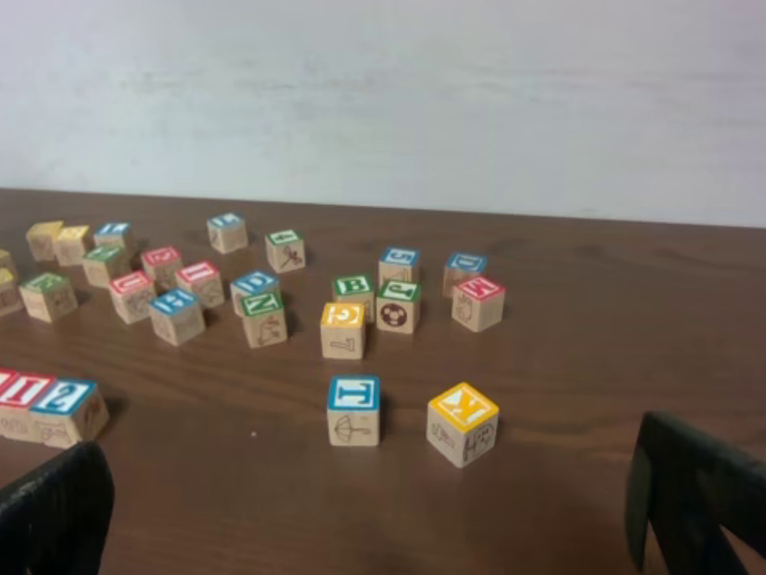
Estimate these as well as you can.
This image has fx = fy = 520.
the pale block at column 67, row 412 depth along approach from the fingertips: 17.3 cm
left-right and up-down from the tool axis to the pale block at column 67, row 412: left 17.1 cm, down 12.4 cm
